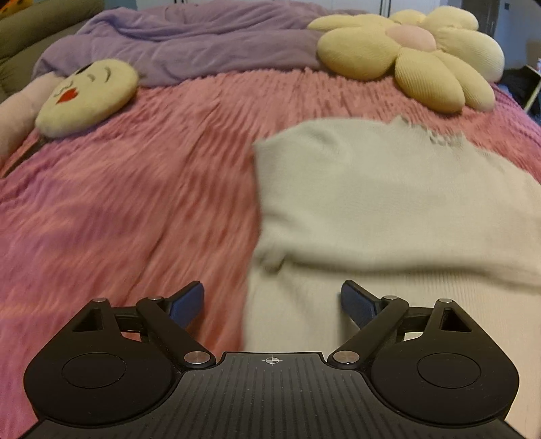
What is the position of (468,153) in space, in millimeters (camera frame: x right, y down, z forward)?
(261, -93, 251)

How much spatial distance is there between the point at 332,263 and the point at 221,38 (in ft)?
1.896

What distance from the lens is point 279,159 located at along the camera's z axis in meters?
0.231

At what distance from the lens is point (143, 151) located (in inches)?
10.88

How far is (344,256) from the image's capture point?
0.553ft

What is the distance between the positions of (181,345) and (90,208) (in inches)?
9.04

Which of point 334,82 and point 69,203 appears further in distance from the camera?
point 334,82

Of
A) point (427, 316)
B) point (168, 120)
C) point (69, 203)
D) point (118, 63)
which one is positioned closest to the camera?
point (427, 316)

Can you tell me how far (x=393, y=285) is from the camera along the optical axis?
6.04 inches

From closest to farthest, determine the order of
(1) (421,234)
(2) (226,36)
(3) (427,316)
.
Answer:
(3) (427,316)
(1) (421,234)
(2) (226,36)

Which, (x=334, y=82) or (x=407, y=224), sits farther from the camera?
(x=334, y=82)

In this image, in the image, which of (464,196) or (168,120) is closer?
(464,196)

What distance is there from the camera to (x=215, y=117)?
326 millimetres

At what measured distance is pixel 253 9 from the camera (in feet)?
2.086

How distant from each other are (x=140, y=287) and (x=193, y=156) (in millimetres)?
156

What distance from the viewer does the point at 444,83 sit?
0.339m

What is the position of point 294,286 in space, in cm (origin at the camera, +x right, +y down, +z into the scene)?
(1.5, 4.0, 15.8)

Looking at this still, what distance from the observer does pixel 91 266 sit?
0.588 feet

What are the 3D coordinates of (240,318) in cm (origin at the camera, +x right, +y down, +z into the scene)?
(-2.0, 6.2, 15.6)

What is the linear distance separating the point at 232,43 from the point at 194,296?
55.5 centimetres

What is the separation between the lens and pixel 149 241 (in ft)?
0.649

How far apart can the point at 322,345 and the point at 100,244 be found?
0.205 m

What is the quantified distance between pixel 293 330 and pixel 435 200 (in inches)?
6.90
